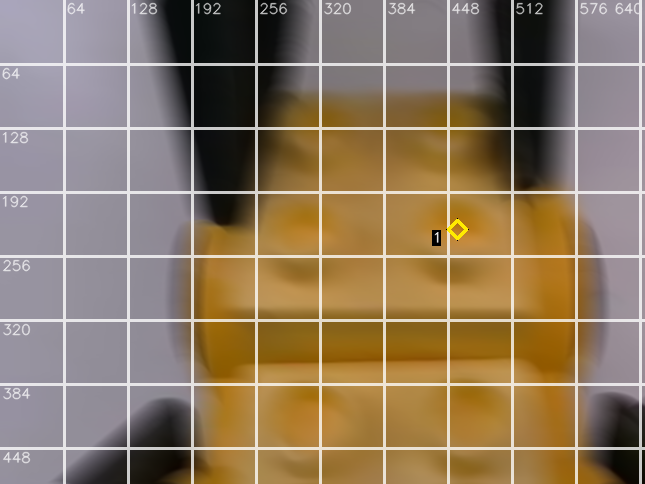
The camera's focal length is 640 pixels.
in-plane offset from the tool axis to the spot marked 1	right 0.7cm, then up 3.6cm
